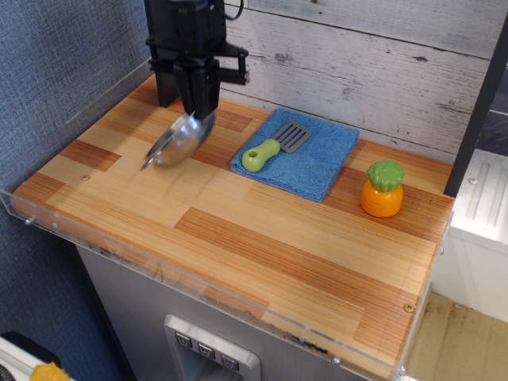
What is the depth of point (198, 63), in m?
0.444
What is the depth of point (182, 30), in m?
0.413
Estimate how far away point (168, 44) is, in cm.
43.7
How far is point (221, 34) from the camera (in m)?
0.439
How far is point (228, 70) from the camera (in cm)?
43.0
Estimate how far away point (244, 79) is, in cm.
42.3
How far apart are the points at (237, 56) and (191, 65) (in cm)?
5.4
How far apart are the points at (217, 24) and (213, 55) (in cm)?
3.3
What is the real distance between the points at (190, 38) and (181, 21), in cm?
1.6
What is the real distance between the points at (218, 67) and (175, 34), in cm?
4.7
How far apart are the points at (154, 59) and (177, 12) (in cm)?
6.4
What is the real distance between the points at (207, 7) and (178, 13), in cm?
2.5
